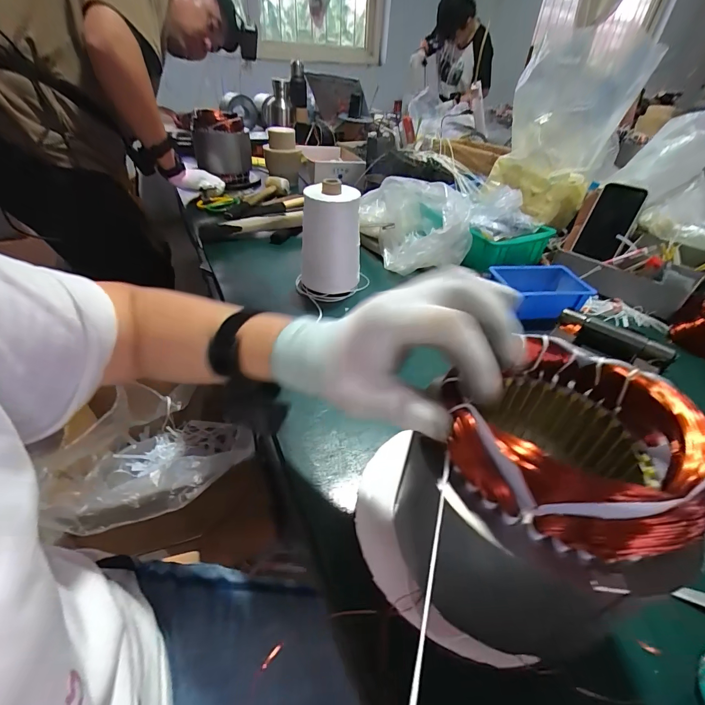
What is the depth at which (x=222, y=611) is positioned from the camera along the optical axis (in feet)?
1.314

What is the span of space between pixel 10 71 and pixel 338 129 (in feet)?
3.035

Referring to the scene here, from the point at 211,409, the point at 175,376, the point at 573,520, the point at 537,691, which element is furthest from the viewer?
the point at 211,409

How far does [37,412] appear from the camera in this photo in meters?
0.244

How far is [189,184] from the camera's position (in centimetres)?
91.2

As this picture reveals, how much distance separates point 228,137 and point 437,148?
60.4 centimetres

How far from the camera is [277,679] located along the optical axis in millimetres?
368

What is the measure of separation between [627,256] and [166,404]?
1007mm

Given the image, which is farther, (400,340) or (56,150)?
(56,150)

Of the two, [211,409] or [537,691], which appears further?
[211,409]

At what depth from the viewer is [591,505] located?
14.9 cm

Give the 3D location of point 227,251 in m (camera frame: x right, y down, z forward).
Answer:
(-0.269, -0.217, 0.767)

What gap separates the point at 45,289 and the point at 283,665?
1.376 feet

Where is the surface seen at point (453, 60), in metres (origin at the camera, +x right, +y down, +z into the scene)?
(0.531, -1.535, 1.870)

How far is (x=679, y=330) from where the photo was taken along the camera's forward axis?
568 mm

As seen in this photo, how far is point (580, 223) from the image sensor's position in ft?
2.271

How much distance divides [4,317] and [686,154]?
0.966 metres

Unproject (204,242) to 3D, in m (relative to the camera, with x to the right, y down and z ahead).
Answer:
(-0.321, -0.240, 0.773)

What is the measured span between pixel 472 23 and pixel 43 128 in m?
1.883

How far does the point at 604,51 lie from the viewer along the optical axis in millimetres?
696

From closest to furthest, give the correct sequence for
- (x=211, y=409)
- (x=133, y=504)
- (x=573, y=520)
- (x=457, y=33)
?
(x=573, y=520)
(x=133, y=504)
(x=211, y=409)
(x=457, y=33)

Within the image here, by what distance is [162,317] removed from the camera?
316 millimetres

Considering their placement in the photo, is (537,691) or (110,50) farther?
(110,50)
